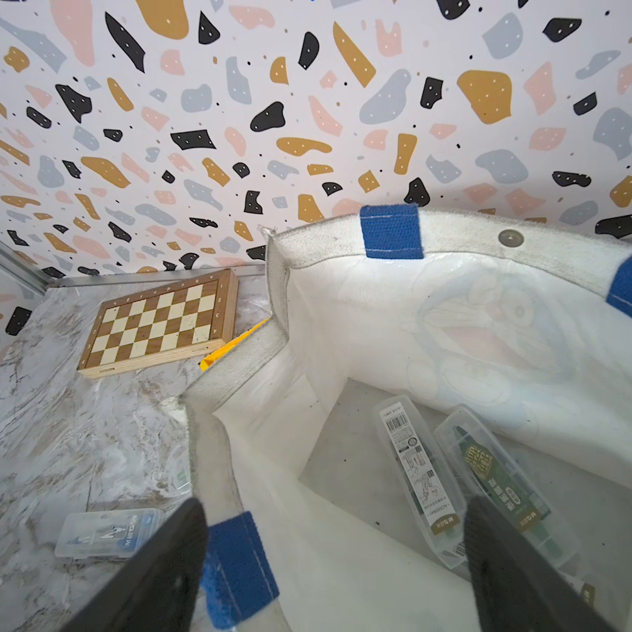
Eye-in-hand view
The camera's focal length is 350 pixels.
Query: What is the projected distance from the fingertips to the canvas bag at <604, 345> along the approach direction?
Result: 10.9 cm
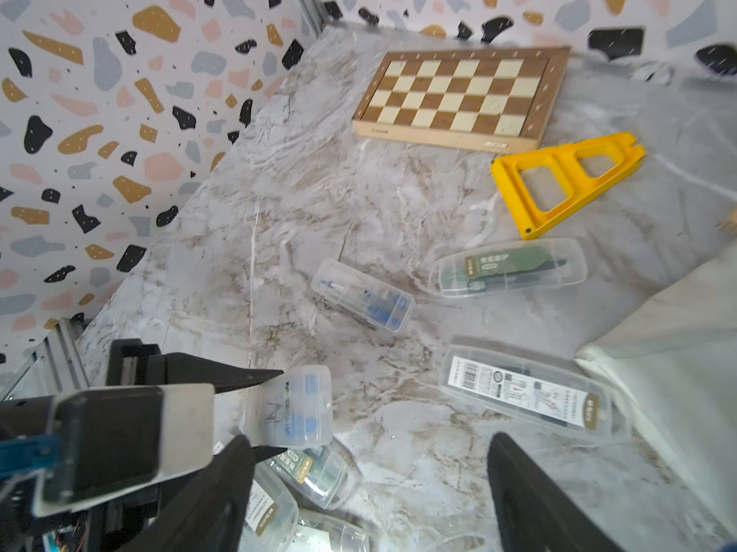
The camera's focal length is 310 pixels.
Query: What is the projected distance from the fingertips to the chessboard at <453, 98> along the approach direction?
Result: 36.1 cm
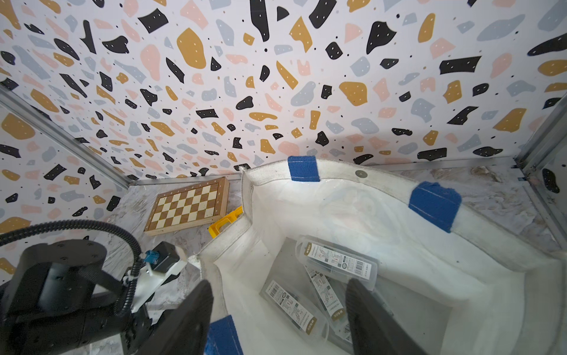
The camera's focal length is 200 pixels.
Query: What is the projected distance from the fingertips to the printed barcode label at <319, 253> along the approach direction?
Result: 19.6 cm
